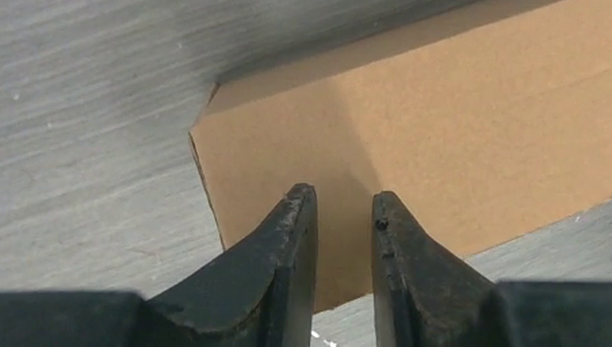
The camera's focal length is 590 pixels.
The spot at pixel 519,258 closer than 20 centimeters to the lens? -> No.
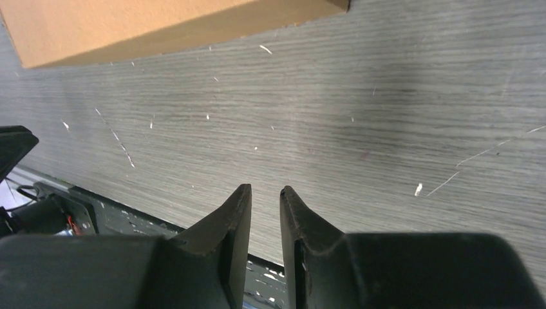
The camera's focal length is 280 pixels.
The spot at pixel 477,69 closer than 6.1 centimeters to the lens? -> No.
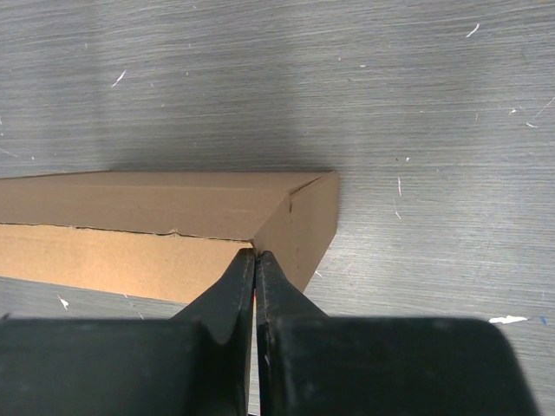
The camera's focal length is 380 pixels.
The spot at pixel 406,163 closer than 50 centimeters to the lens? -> Yes.
